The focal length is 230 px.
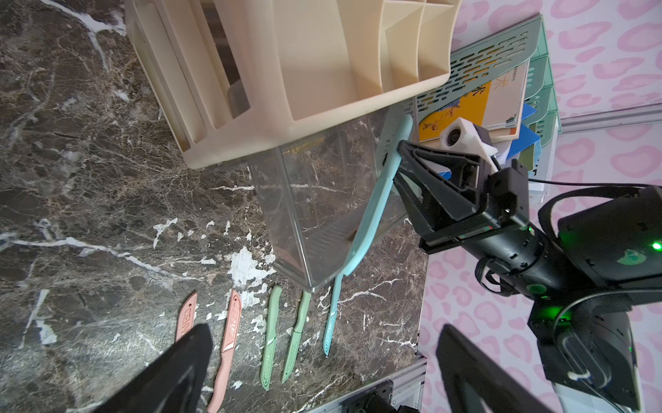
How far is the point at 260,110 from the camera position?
0.117 meters

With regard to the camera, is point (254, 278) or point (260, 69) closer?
point (260, 69)

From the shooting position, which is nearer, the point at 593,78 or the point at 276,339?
the point at 276,339

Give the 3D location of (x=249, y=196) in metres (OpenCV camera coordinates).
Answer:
(-0.117, -0.014, 0.368)

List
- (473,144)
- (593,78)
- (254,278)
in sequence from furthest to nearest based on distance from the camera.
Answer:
(593,78)
(254,278)
(473,144)

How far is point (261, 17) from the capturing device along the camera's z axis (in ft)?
0.314

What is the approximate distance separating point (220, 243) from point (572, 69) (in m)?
0.765

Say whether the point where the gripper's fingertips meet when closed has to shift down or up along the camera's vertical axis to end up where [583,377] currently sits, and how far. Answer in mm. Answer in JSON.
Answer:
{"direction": "down", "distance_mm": 80}

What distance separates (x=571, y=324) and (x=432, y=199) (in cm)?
15.2

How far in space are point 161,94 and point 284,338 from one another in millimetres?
398

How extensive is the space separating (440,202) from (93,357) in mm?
404

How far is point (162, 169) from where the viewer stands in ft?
0.965

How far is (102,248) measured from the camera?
0.263m

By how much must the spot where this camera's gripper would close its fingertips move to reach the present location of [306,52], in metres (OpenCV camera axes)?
(-0.011, -0.143, 0.053)

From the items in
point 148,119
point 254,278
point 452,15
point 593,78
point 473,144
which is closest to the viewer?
point 452,15

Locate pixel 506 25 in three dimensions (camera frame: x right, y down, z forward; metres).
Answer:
(0.342, -0.315, 0.431)

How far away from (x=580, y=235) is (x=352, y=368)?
0.516m

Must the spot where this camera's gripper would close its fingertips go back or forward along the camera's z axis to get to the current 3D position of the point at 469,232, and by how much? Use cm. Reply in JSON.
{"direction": "forward", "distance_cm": 10.0}

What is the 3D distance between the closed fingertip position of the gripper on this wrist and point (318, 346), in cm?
44.0

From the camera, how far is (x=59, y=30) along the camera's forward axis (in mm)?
233

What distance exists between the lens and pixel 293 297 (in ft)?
1.417

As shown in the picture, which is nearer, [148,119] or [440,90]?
[148,119]

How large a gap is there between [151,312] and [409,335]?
685mm

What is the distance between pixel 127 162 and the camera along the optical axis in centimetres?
27.2

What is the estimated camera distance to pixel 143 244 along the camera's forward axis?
286mm

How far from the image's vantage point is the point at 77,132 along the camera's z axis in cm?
24.5

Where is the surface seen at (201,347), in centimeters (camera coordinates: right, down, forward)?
(-4.6, 5.0, 8.8)
